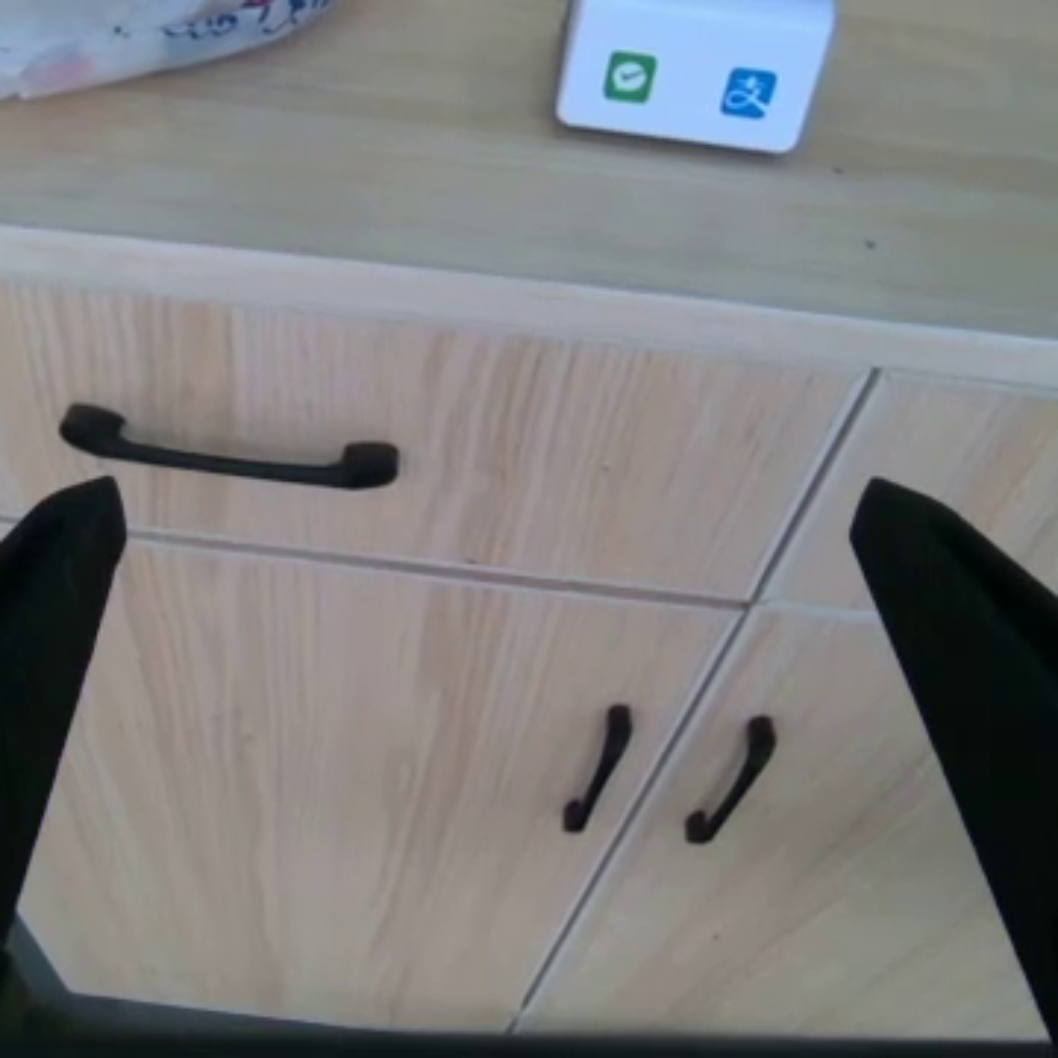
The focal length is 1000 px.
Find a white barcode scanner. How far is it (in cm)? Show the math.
Location: (697, 69)
Edge pixels: (559, 77), (818, 77)
Size in the image = 818 − 559 = 259 px
Real size ≈ 9.4 cm
Depth = focal length × real size ÷ size in the image = 1000 × 9.4 ÷ 259 = 36.3 cm
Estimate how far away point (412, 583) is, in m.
0.432
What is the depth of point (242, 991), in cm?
92.2
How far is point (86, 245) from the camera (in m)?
0.318
